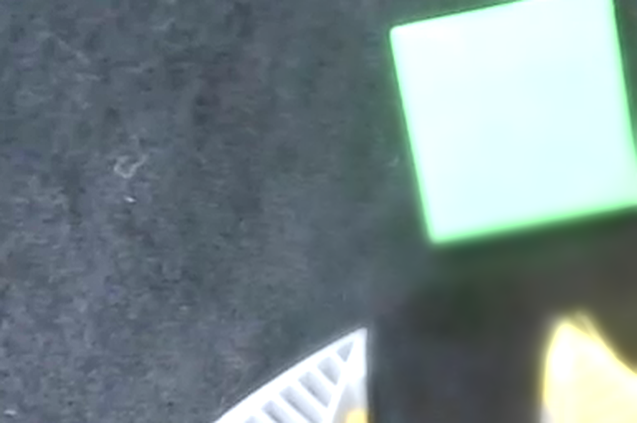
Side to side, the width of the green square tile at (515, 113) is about 0.035 metres.
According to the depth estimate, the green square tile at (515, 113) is 0.119 metres from the camera.
